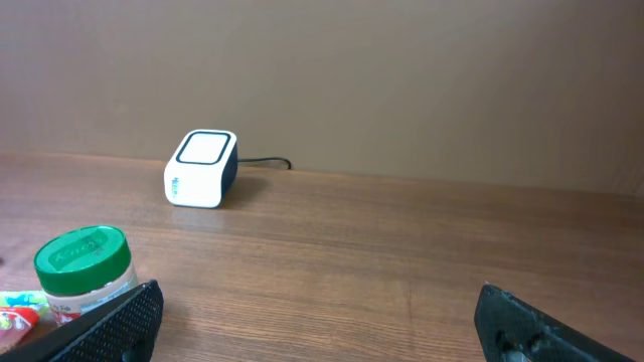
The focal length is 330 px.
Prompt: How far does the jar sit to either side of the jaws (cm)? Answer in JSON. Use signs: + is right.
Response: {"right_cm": -18.1}

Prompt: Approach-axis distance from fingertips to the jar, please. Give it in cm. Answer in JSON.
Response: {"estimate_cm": 12.5}

